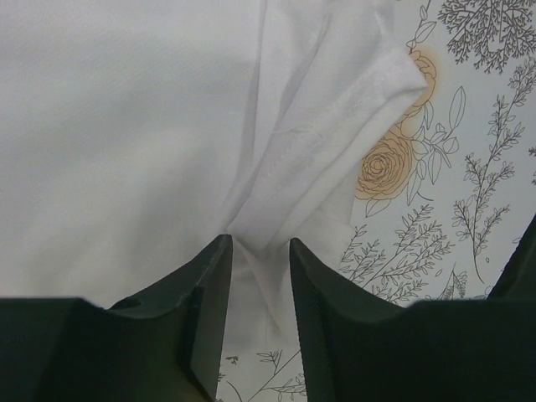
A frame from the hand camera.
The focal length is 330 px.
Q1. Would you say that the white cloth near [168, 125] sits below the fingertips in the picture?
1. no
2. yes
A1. 1.

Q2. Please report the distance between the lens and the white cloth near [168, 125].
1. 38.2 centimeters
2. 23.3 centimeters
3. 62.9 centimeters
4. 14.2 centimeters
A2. 4.

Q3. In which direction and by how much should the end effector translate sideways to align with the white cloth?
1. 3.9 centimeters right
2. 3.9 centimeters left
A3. 2.

